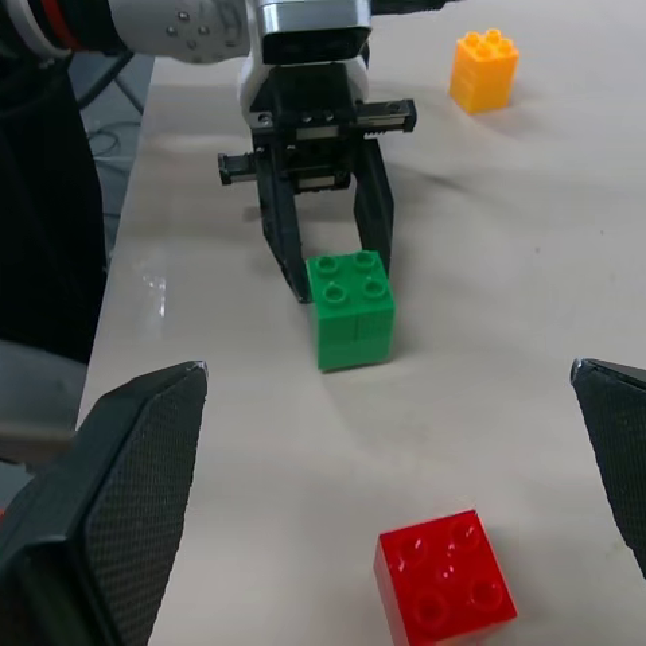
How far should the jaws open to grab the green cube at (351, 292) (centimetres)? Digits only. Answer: 3.0
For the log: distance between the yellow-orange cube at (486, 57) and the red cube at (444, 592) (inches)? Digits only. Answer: 12.0
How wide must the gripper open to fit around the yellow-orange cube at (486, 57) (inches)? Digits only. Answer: 1.5
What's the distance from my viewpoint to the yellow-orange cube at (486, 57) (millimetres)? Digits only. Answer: 327
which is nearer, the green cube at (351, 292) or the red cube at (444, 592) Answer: red cube
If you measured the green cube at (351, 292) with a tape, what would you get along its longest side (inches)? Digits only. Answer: 1.8
